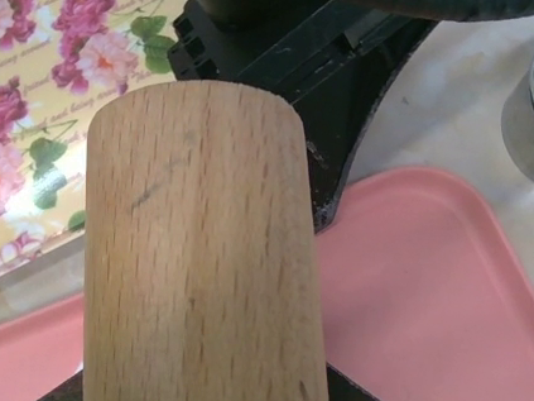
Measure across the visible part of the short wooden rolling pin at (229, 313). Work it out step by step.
Actual size ≈ 3.3 cm
Opposite edges: (86, 313), (318, 313)
Apparent size = 318 − 86 = 232 px
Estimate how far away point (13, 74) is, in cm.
28.6
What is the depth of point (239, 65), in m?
0.161
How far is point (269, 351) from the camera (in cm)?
7.1
